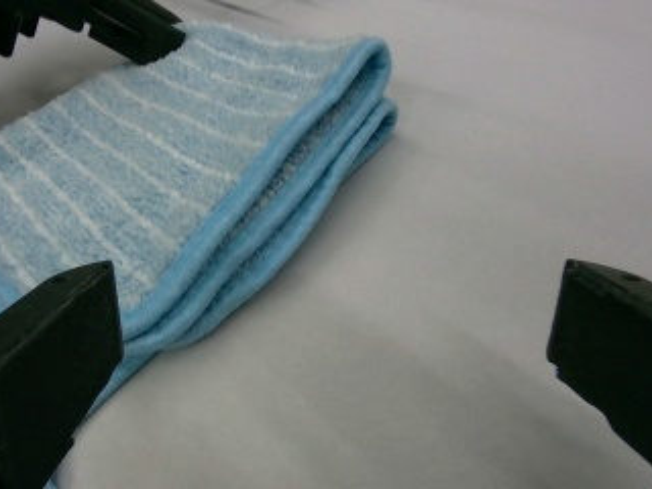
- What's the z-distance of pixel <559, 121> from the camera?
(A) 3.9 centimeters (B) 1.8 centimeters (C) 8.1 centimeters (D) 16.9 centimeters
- (D)
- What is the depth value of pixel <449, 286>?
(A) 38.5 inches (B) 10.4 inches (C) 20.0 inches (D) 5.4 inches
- (D)
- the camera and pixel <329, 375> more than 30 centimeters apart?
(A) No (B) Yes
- (A)
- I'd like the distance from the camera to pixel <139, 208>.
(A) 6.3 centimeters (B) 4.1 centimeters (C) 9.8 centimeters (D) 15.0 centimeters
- (D)
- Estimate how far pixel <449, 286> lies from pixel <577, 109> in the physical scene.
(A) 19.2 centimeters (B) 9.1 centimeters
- (B)
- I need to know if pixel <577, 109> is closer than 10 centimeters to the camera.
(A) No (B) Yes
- (A)
